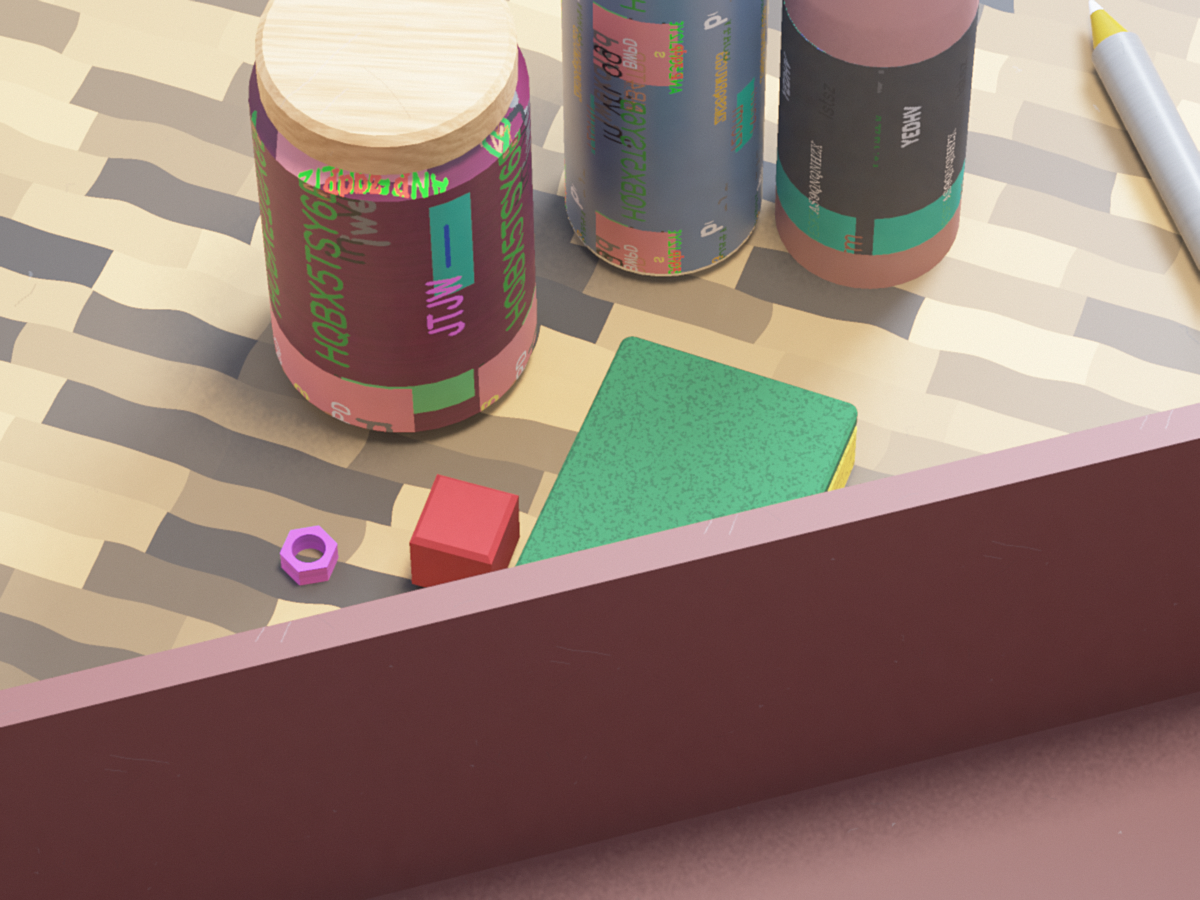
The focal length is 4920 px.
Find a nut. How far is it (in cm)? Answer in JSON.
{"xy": [304, 542], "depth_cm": 126.5}
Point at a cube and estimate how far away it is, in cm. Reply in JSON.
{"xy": [463, 532], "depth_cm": 124.4}
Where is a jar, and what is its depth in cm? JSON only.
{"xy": [396, 204], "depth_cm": 120.0}
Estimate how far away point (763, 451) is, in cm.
125.3
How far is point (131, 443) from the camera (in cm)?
128.7
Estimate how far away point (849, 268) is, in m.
1.31
